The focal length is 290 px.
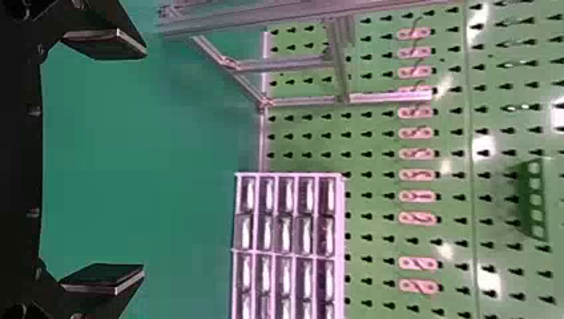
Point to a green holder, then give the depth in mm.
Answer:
(534, 200), 523 mm

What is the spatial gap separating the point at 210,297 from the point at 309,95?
1.799ft

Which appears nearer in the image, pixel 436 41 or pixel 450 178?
pixel 450 178

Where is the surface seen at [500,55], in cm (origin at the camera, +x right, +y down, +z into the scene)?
(50.3, -24.8, 65.8)

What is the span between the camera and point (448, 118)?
63.9cm

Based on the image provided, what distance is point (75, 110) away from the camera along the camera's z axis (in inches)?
10.79

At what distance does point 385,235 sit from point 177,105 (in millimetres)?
488

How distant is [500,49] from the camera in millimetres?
661

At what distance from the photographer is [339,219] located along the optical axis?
0.567 m

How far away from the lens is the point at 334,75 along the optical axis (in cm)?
77.1

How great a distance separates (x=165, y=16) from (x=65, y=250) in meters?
0.303

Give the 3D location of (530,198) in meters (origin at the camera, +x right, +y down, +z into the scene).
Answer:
(0.461, 0.069, 0.531)

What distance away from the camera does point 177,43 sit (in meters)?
0.424

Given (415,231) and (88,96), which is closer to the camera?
(88,96)

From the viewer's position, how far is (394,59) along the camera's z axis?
73.5cm

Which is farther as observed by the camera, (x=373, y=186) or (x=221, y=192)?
(x=373, y=186)

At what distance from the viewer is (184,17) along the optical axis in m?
0.368

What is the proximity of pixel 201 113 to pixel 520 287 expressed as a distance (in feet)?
2.212
